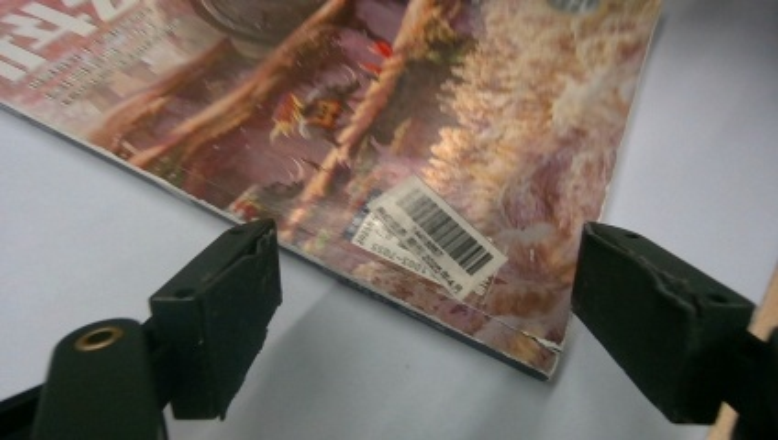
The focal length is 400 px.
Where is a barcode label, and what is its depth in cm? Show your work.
Position in the image: (461, 255)
Edges: (392, 191), (484, 280)
Apparent size = sqrt((484 - 392)^2 + (280 - 191)^2) = 128 px
Actual size ≈ 3.8 cm
Distance from the camera = focal length * actual size / apparent size = 400 * 3.8 / 128 = 11.9 cm
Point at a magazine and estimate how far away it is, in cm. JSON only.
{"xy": [404, 123], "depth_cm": 13.9}
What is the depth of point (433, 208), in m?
0.121
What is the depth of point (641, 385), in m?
0.071
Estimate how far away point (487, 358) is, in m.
0.103
